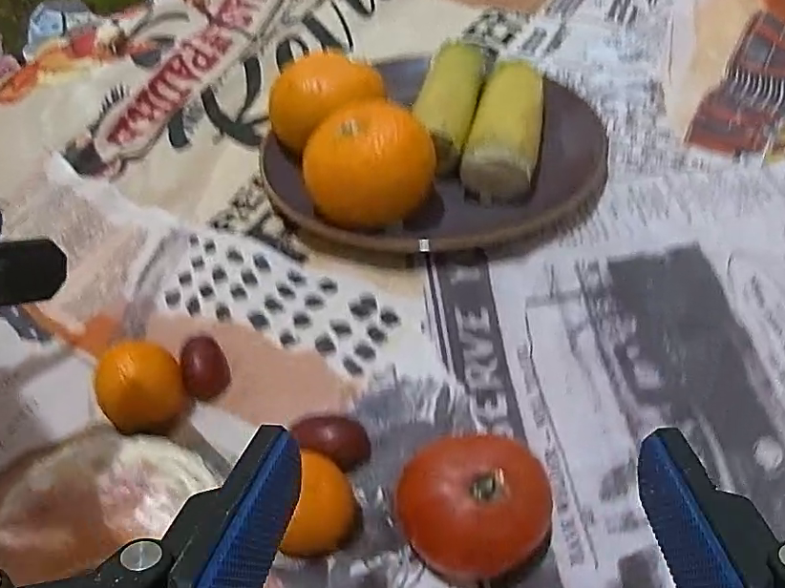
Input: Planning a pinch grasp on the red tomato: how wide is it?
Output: That'd be about 4.9 cm.
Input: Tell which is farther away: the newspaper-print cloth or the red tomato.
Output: The more distant is the newspaper-print cloth.
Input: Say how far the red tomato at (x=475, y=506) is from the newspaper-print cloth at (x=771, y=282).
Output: roughly 19.6 cm
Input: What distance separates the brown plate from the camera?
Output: 31.6 cm, roughly.
